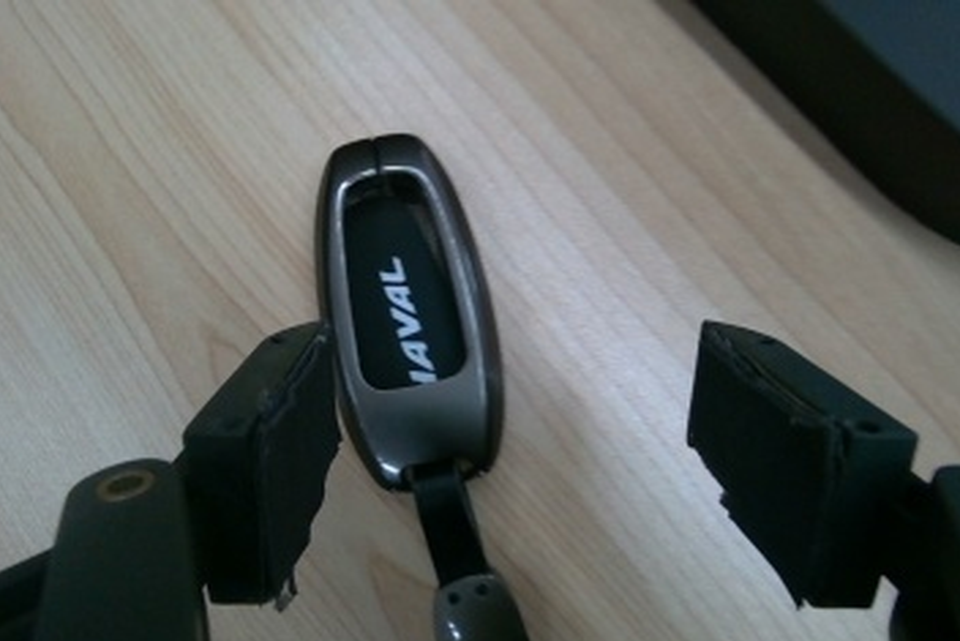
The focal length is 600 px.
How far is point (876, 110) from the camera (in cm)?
14.6
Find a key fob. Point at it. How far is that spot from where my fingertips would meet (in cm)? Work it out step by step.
Where the fingertips would meet: at (509, 361), depth: about 11.2 cm
Key fob: at (405, 304), depth: about 14.7 cm
Forward = object depth - fingertip depth = 14.7 - 11.2 = 3.5 cm
Right of the fingertips: about -2.3 cm
Down from the fingertips: about -1.2 cm
Total distance = sqrt(forward^2 + right^2 + down^2) = sqrt(3.5^2 + (-2.3)^2 + (-1.2)^2) = 4.4 cm
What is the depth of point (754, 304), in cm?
15.7
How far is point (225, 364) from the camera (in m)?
0.155
